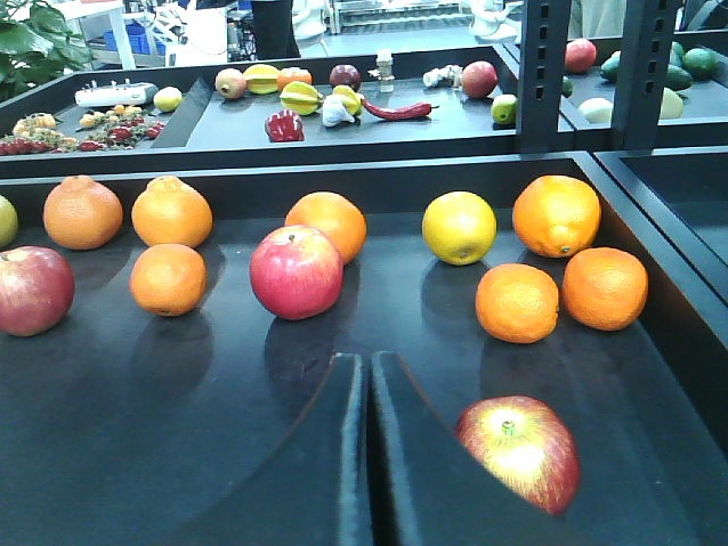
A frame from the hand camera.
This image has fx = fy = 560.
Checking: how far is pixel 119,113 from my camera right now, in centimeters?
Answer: 138 centimeters
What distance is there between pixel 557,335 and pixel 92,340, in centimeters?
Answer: 46 centimeters
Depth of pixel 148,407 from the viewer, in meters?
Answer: 0.51 meters
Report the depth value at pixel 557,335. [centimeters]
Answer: 55 centimeters
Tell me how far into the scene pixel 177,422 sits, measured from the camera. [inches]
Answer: 19 inches
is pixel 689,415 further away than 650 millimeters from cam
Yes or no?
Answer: no
